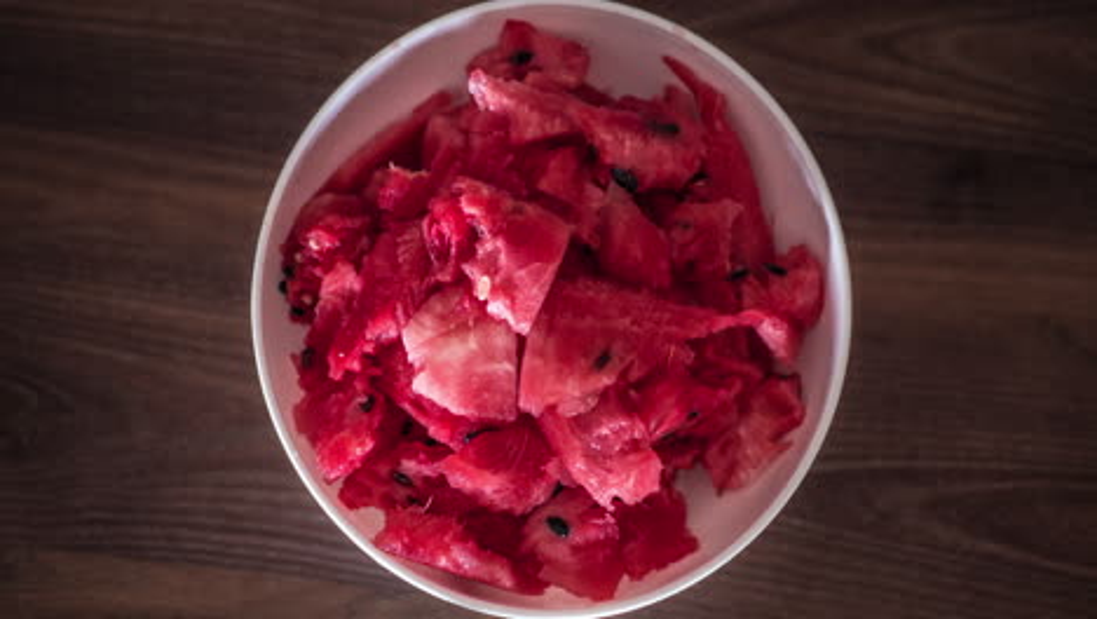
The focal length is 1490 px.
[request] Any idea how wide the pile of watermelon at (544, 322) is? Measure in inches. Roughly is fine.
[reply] ~7 inches
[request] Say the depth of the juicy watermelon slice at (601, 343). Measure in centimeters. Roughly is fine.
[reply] ~48 centimeters
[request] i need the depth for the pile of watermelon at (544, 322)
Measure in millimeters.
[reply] ~478 millimeters
